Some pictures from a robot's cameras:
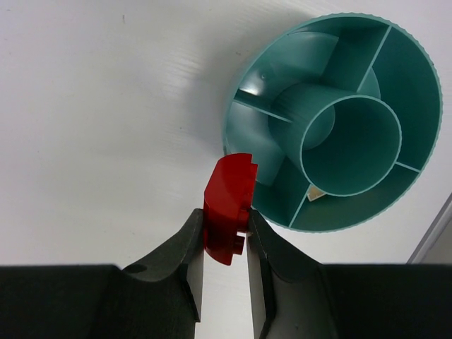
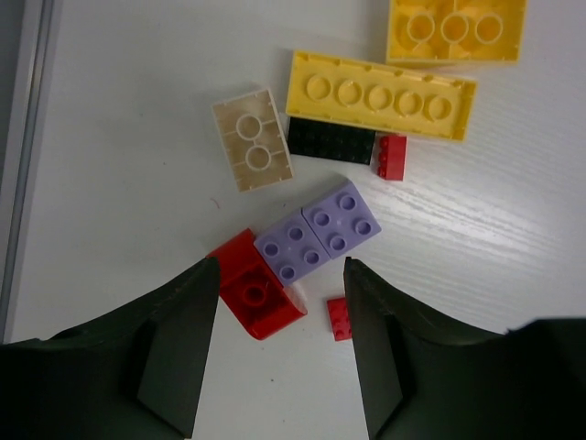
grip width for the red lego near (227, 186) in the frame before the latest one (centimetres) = 2
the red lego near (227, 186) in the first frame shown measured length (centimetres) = 5
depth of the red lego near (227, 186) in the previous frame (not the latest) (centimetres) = 13
